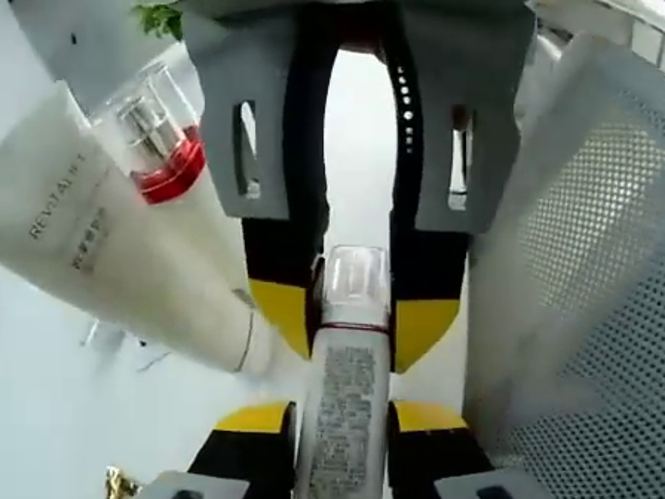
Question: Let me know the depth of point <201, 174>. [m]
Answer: 0.121 m.

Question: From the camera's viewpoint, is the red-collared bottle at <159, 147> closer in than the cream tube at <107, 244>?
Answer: No.

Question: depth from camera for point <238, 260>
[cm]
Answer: 15.7 cm.

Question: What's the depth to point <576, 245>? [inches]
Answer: 5.5 in.

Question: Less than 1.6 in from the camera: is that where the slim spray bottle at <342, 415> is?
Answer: No.

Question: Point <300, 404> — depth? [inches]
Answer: 6.8 in.

